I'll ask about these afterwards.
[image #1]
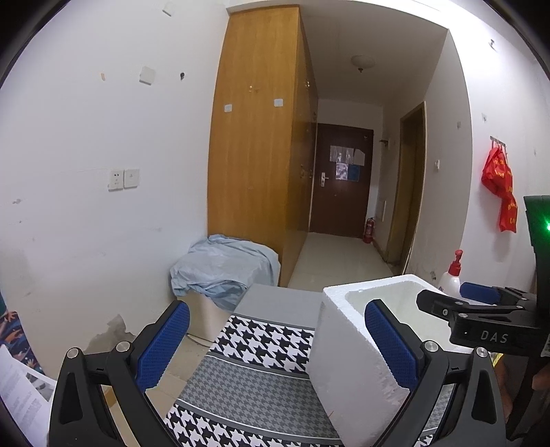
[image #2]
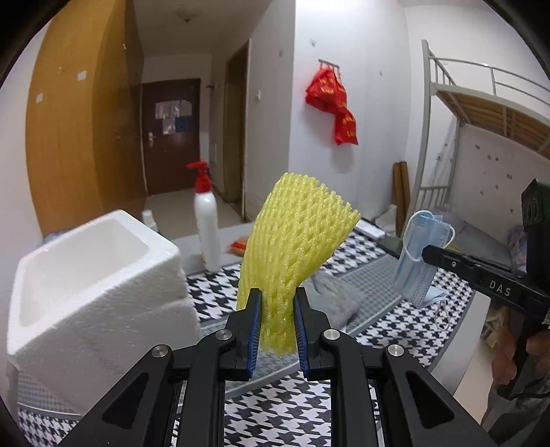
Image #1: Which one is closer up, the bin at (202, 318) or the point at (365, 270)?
bin at (202, 318)
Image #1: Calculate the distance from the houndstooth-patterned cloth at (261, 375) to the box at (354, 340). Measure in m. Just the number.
0.19
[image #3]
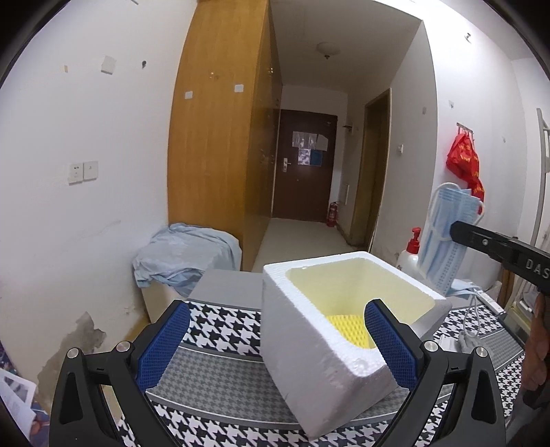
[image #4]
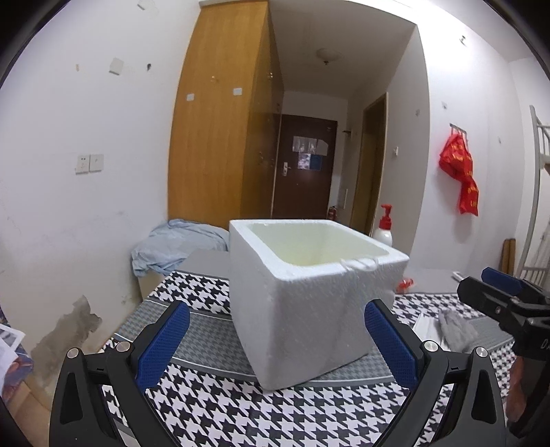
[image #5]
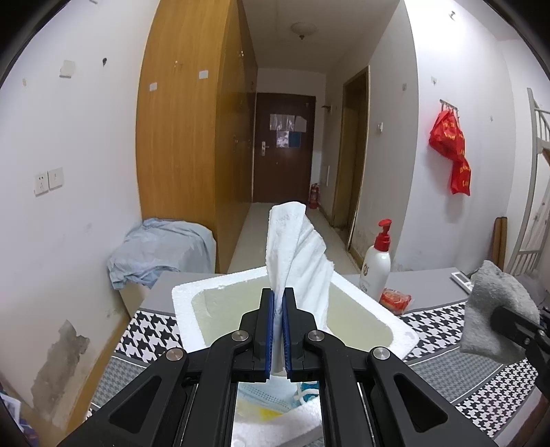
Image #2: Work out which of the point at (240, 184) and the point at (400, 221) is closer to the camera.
point at (400, 221)
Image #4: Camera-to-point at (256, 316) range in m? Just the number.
0.20
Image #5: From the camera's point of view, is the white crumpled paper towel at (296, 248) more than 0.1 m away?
Yes
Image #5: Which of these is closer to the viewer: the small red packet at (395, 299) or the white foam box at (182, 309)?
white foam box
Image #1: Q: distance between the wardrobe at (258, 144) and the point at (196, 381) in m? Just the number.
1.35
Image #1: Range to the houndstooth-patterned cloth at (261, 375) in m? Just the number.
0.29
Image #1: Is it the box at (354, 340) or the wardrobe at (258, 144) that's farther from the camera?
wardrobe
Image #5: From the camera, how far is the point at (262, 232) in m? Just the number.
2.64
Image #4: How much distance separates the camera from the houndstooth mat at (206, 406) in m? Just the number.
0.17
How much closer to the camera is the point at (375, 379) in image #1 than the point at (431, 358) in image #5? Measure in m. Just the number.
0.12
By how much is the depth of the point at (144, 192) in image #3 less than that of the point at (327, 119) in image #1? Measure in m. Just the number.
2.24
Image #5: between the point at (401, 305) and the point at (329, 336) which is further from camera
point at (401, 305)
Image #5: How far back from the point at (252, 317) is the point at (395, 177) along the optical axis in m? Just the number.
1.26
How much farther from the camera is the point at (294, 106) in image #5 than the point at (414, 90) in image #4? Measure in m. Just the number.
2.05
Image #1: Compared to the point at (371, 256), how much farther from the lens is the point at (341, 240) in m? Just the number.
0.66
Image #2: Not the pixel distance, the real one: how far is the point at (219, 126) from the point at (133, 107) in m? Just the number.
1.32
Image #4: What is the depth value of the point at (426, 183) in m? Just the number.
1.17
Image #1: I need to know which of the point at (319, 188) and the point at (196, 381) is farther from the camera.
point at (319, 188)
